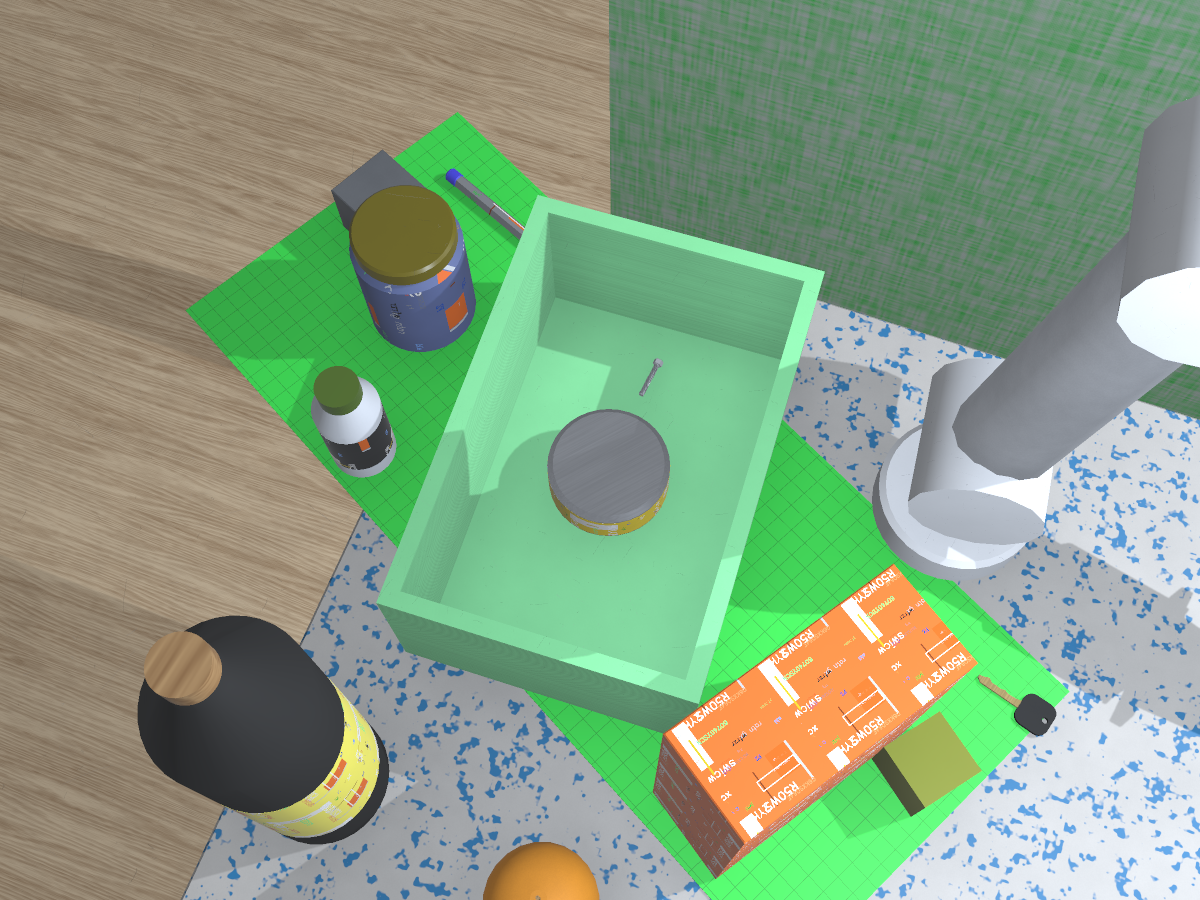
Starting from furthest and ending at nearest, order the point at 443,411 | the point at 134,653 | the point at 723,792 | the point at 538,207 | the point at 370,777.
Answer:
1. the point at 134,653
2. the point at 443,411
3. the point at 538,207
4. the point at 370,777
5. the point at 723,792

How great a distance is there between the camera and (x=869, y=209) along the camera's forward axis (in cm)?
132.5

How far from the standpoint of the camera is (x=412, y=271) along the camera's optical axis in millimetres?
886

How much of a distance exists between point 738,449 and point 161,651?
477mm

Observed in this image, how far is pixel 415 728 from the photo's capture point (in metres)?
0.88

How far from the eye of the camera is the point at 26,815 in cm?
173.6

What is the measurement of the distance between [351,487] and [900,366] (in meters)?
0.41

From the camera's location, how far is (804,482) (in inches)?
37.21

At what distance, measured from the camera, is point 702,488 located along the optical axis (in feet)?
3.09

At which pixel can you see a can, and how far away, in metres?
[608,472], 0.909 metres

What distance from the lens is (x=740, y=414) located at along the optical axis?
3.158 ft

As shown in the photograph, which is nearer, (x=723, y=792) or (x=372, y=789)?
(x=723, y=792)

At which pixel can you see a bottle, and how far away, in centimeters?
[260, 730], 62.7 centimeters

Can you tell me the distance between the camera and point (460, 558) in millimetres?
923

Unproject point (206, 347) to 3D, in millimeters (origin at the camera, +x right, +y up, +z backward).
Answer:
(-593, 155, -1997)

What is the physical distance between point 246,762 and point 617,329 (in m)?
0.47

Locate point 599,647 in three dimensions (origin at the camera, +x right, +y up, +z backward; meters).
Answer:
(0.000, -0.134, -0.898)

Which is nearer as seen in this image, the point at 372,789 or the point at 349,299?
the point at 372,789

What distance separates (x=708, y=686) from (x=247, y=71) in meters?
1.66
